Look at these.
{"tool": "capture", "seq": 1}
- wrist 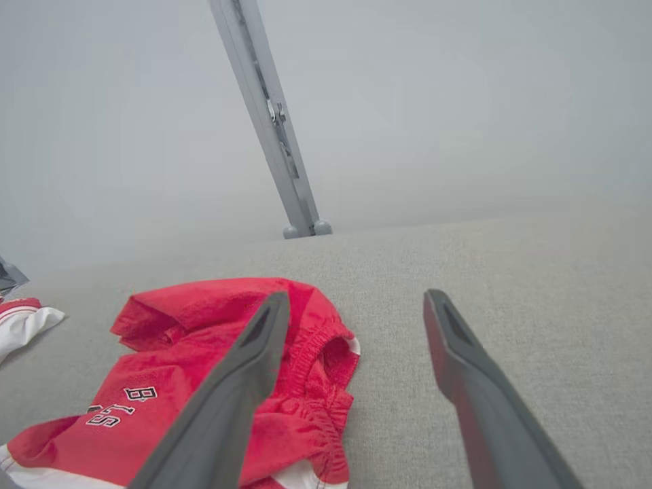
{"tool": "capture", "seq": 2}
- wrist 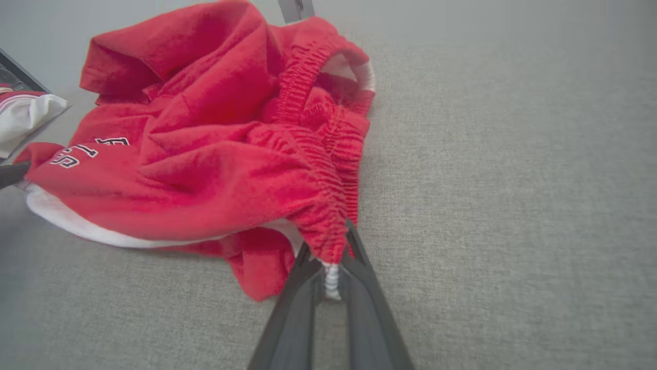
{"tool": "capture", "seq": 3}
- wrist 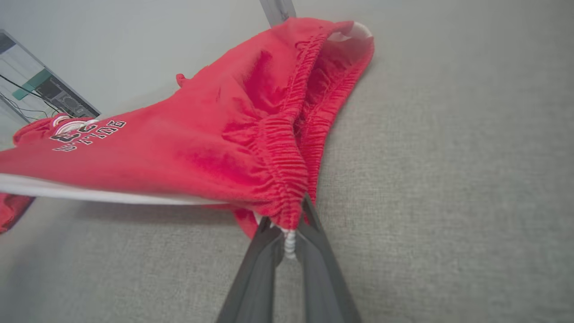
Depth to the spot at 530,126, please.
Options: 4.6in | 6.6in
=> 4.6in
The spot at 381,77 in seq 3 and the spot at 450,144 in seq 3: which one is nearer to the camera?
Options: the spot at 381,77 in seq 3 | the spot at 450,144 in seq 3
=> the spot at 450,144 in seq 3
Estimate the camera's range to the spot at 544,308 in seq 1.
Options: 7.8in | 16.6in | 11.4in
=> 11.4in
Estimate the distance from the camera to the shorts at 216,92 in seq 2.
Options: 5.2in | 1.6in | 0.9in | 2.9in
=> 5.2in
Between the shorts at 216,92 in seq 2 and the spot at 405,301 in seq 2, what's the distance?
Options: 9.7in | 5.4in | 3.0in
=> 5.4in
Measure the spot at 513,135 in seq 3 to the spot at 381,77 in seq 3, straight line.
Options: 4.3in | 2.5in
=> 4.3in
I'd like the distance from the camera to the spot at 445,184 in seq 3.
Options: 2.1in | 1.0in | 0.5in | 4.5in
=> 4.5in
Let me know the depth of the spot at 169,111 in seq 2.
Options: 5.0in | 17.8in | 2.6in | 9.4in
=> 5.0in
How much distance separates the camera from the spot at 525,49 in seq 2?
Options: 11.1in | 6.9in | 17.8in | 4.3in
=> 6.9in
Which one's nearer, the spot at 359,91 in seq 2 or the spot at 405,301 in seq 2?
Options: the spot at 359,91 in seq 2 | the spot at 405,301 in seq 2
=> the spot at 405,301 in seq 2
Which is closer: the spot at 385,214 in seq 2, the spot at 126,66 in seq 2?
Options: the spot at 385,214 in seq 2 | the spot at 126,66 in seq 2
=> the spot at 385,214 in seq 2
